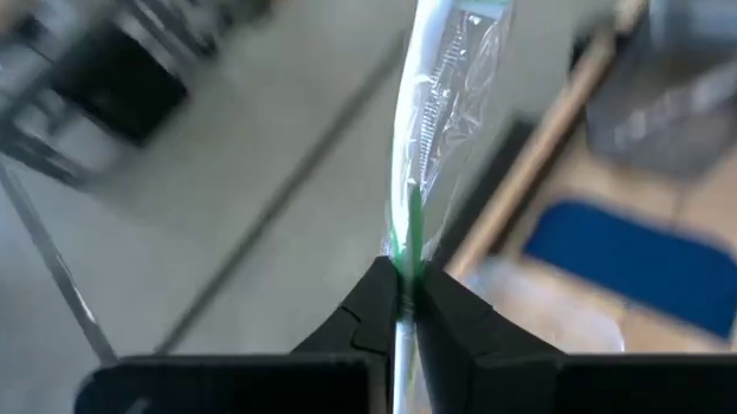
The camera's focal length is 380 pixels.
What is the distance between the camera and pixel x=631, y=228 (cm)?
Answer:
41 cm.
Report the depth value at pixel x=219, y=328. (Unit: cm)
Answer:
155 cm.
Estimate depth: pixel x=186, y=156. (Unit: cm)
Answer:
215 cm.
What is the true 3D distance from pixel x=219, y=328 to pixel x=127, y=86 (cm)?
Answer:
151 cm.
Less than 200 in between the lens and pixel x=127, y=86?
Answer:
Yes.
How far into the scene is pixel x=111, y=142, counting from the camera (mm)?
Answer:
2446 mm.
